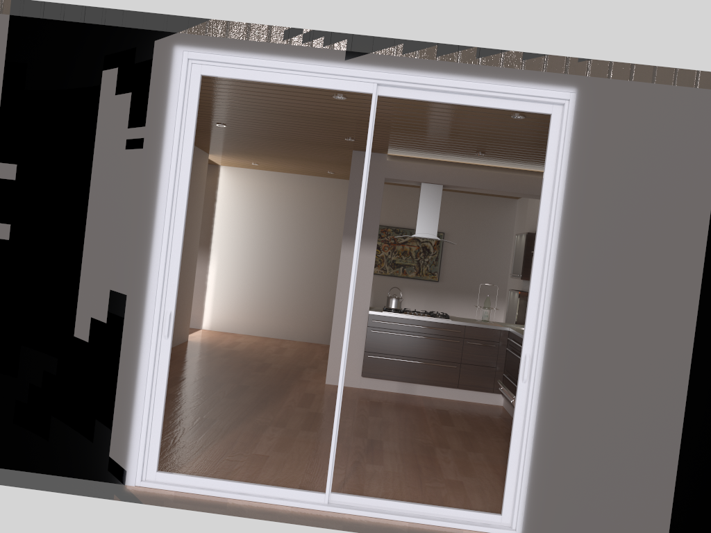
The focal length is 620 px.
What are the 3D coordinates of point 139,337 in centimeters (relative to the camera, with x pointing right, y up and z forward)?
(-128, -42, 366)

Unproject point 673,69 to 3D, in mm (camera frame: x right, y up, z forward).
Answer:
(1813, 1128, 3515)

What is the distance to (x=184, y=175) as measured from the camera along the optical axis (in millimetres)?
3659

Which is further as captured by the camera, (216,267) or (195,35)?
(216,267)

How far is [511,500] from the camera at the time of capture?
12.0ft

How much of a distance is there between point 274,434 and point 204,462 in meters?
0.89

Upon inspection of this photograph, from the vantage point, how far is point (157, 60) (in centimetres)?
362

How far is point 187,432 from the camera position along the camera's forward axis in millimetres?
4776

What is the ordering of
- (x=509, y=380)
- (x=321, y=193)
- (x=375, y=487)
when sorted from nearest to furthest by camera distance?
(x=375, y=487)
(x=509, y=380)
(x=321, y=193)

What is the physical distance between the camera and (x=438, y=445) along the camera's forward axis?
5223 mm

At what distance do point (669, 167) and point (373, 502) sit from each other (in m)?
2.60

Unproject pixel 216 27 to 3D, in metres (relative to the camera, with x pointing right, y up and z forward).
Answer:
(-0.81, 1.40, 3.61)

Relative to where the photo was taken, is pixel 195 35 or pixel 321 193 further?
pixel 321 193

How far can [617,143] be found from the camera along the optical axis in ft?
11.6

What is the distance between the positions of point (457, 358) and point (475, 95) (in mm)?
3941

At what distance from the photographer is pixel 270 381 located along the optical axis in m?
6.89

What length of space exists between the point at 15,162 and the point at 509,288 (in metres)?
7.60

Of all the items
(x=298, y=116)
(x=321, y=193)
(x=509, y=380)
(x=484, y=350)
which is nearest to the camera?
(x=298, y=116)

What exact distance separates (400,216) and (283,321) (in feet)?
8.37

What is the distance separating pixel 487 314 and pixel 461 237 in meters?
2.86

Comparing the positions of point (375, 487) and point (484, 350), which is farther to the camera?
point (484, 350)

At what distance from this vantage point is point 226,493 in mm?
3658

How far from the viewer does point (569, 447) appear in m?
3.58
